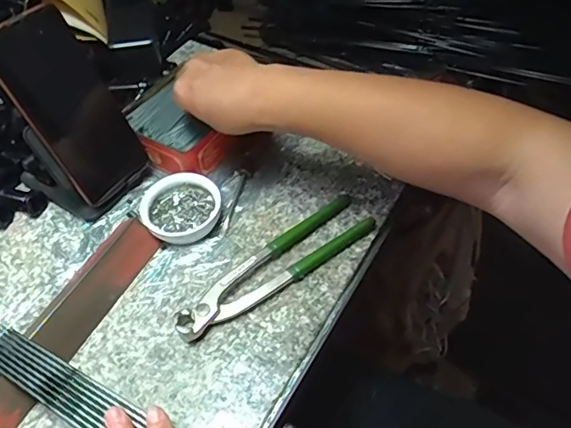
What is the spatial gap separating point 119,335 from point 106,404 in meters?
0.063

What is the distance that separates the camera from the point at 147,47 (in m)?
0.579

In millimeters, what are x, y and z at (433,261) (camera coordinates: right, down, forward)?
(289, 92, 979)

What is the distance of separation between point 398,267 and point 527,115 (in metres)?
0.649

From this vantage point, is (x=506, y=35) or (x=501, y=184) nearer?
(x=501, y=184)

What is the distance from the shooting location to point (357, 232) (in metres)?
0.469

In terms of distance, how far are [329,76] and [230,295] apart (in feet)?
0.664

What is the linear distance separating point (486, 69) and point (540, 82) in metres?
0.062

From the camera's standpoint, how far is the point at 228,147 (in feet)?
1.724

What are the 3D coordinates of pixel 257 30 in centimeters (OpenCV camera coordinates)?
(-4.1, -26.3, 72.3)

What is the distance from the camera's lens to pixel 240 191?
507 millimetres

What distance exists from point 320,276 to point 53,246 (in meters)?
0.254

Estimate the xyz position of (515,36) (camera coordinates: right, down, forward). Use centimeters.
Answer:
(27.7, -21.3, 60.6)

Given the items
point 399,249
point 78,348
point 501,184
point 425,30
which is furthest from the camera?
point 399,249

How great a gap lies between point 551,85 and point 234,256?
0.412 metres

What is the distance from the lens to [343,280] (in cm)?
44.5

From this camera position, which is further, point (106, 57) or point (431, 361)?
point (431, 361)

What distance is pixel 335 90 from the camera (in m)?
0.387

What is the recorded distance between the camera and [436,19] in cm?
64.8

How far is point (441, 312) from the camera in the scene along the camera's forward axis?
998mm

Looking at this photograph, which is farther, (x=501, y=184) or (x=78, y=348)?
(x=78, y=348)

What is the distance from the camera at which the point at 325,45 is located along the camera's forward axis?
0.684 meters

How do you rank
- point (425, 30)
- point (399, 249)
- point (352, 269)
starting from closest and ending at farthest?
1. point (352, 269)
2. point (425, 30)
3. point (399, 249)
